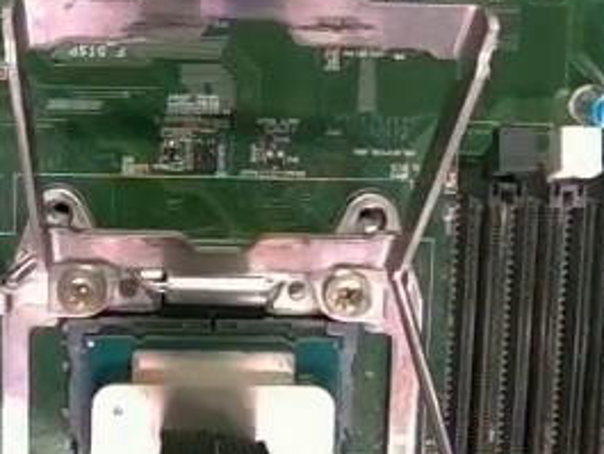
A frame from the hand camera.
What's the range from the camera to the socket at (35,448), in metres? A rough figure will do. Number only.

0.17

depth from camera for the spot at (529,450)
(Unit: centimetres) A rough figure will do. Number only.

18

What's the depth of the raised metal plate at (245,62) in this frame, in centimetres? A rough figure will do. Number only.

16

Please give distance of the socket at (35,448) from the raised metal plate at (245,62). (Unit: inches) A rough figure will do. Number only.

3

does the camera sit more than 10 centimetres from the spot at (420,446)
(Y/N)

Y

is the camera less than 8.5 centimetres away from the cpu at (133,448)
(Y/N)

N

